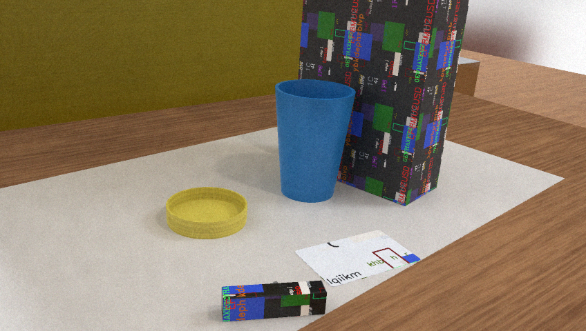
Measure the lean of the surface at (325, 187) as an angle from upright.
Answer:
About 6 degrees
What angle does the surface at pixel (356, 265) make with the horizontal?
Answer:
About 0 degrees
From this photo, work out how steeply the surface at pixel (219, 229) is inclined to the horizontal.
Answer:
About 88 degrees
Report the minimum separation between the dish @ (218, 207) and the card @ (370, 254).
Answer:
About 5.5 cm
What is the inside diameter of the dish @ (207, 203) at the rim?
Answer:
About 6.5 cm
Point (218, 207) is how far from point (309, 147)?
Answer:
About 9.8 cm
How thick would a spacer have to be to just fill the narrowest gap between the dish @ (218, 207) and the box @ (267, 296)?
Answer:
About 9.2 cm
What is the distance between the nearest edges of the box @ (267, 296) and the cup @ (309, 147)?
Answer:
About 15.3 cm
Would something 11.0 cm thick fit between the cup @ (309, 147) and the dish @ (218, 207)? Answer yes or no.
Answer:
No
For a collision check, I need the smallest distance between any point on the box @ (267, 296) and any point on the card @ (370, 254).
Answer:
About 2.1 cm
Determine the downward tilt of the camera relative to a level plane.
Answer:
About 22 degrees
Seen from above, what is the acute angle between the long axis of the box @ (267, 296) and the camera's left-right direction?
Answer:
About 11 degrees
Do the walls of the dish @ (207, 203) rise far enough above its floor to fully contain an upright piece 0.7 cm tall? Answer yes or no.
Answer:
Yes
